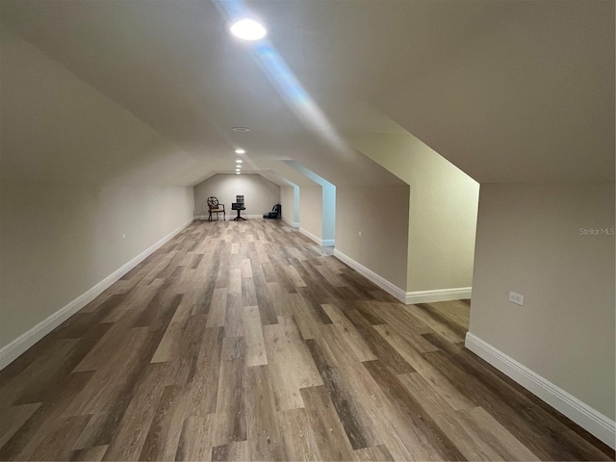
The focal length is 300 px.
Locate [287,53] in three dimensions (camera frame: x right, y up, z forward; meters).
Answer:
(-0.10, 0.90, 1.54)

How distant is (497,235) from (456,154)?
0.75 meters

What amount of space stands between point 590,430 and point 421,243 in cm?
222

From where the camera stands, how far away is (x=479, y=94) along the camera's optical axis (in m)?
1.56

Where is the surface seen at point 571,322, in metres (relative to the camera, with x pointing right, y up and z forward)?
(1.64, -0.57, 1.89)

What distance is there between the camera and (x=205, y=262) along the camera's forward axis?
576cm

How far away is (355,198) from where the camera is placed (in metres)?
5.22

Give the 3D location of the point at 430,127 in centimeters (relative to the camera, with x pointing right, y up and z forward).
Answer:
(83, 70, 206)

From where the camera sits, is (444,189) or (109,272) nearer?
(444,189)

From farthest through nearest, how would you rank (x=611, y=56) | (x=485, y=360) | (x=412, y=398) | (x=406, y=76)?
(x=485, y=360) → (x=412, y=398) → (x=406, y=76) → (x=611, y=56)

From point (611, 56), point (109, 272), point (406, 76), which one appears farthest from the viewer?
point (109, 272)

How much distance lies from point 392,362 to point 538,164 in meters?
1.77

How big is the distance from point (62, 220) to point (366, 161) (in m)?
3.40

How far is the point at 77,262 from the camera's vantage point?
11.5 feet

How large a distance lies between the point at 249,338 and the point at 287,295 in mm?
1215

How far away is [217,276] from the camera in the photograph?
482cm

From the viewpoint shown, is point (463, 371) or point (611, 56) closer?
point (611, 56)

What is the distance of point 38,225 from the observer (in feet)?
9.18

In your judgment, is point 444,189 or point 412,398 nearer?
point 412,398

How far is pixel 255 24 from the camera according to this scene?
1.26 m

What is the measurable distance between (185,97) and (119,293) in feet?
10.0

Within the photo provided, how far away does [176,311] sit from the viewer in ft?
11.4

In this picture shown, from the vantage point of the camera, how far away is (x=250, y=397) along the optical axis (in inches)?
81.0
